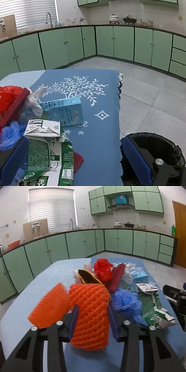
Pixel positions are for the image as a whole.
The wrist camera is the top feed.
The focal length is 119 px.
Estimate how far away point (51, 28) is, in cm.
160.8
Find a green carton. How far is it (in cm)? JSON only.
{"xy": [49, 164], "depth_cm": 15.0}
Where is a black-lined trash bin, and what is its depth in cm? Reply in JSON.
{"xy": [158, 148], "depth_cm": 39.9}
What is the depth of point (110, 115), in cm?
25.3
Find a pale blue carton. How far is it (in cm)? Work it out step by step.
Pixel: (66, 112)
Edges: (46, 115), (82, 110)
Size in the image = sqrt((82 - 46)**2 + (115 - 110)**2) = 36 px
True size ~ 7.3 cm
Depth = focal length * true size / size in the image = 119 * 7.3 / 36 = 24.1 cm
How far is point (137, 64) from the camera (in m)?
1.944
